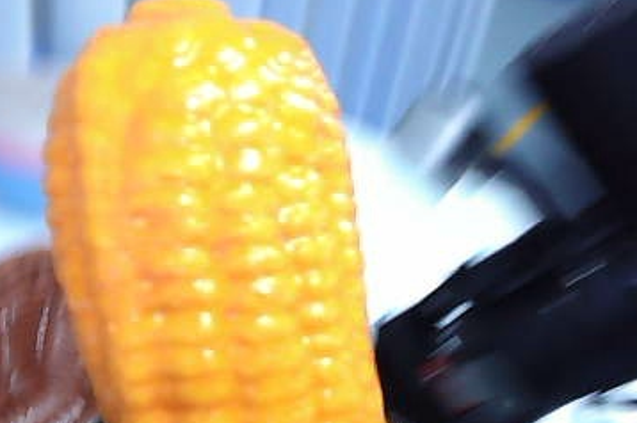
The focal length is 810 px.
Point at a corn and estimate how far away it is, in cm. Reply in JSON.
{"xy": [219, 351], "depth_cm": 10.9}
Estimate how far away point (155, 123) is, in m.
0.105
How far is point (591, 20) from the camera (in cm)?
25.4
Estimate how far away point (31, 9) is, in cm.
87.6
